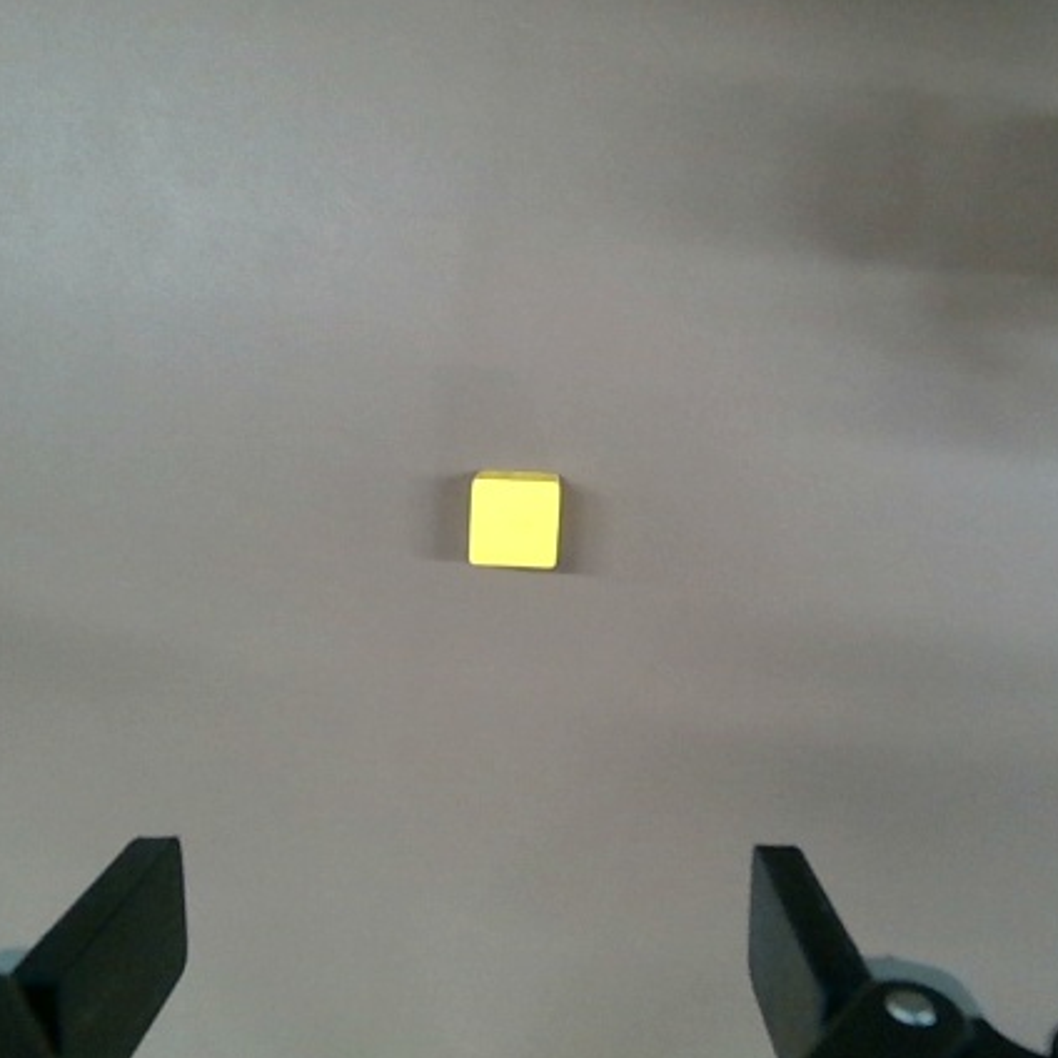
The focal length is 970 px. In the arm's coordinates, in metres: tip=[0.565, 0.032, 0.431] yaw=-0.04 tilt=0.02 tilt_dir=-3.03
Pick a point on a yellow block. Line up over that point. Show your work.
Yellow block: at (515, 520)
Going straight down, the gripper lands at: (530, 542)
Error right in the picture ≈ -0.008 m
Error up in the picture ≈ 0.013 m
Picture right, in the arm's axes = (cos(yaw), sin(yaw)) = (cos(-0.04), sin(-0.04)) = (0.999, -0.040)
Picture up, in the arm's axes = (-sin(yaw), cos(yaw)) = (0.040, 0.999)
Move = error right × picture right + error up × picture up = -0.008 × (0.999, -0.040) + 0.013 × (0.040, 0.999) = (-0.007, 0.013) m
New position = tip + move = (0.565, 0.032) + (-0.007, 0.013) = (0.558, 0.045) m
Distance to move = √((-0.007)² + 0.013²) = 0.015 m
Already lined up (within 0.02 m)? 0.015 < 0.02, so yes
